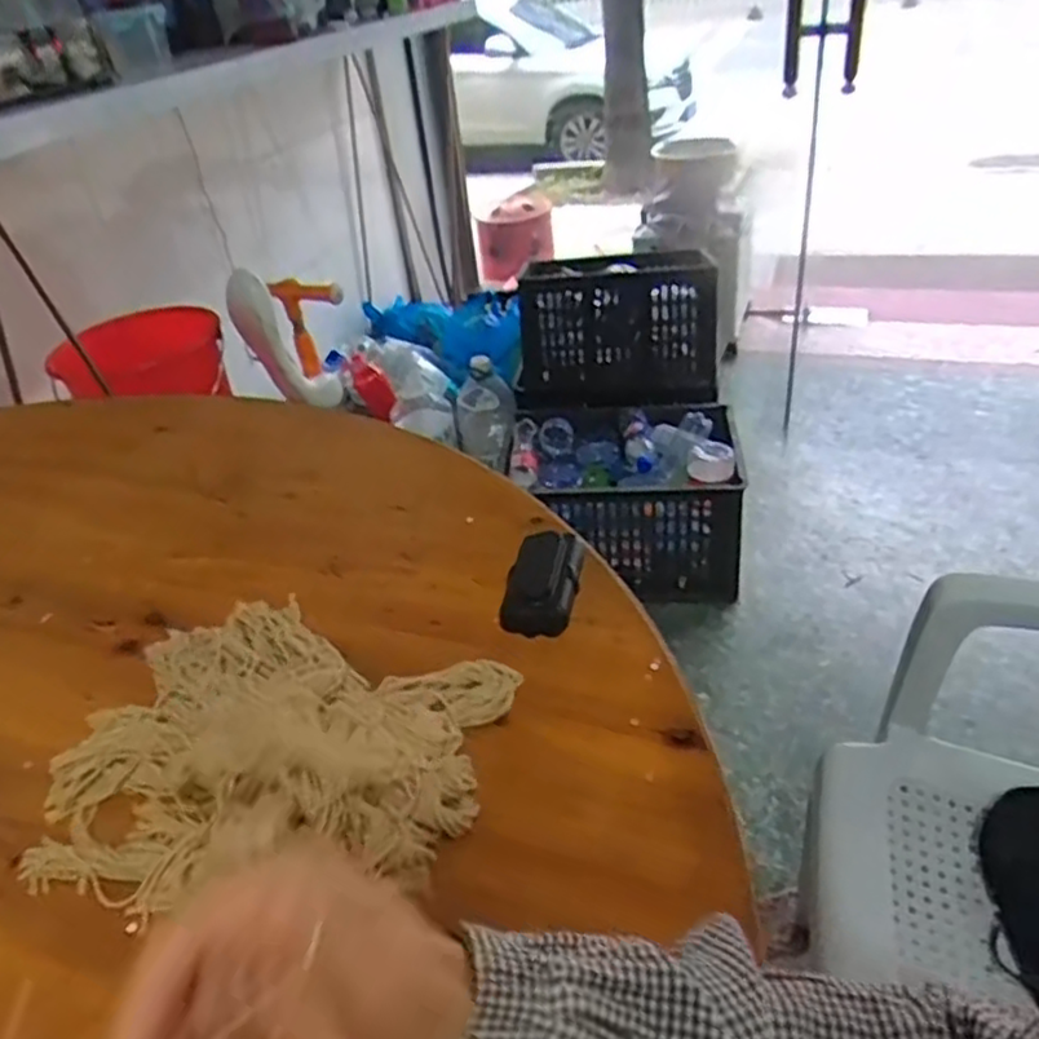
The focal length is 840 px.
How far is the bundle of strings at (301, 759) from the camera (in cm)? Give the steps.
Endpoints: (20, 877), (522, 679)
True size ≈ 33.2 cm
Apparent size = sqrt((522 - 20)^2 + (877 - 679)^2) = 540 px
Depth = focal length * true size / apparent size = 840 * 33.2 / 540 = 51.6 cm
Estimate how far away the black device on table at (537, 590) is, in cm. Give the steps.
Endpoints: (555, 530), (530, 638)
True size ≈ 8.6 cm
Apparent size = sqrt((555 - 530)^2 + (638 - 530)^2) = 111 px
Depth = focal length * true size / apparent size = 840 * 8.6 / 111 = 65.1 cm
